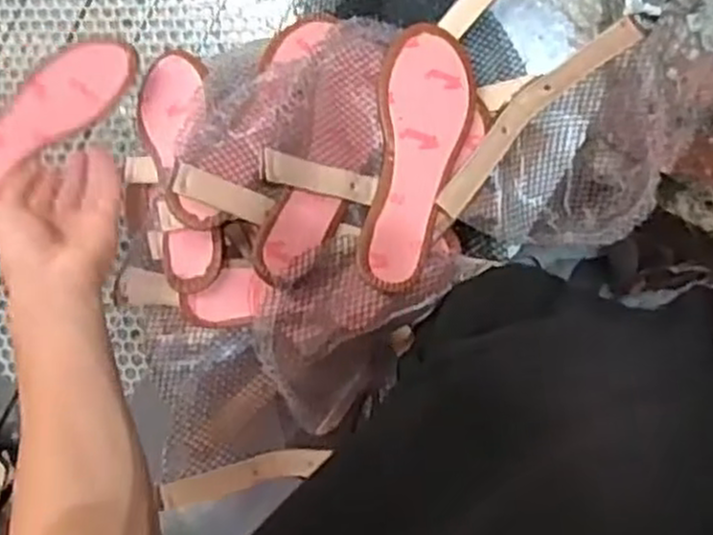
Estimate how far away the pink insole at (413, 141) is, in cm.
63.9
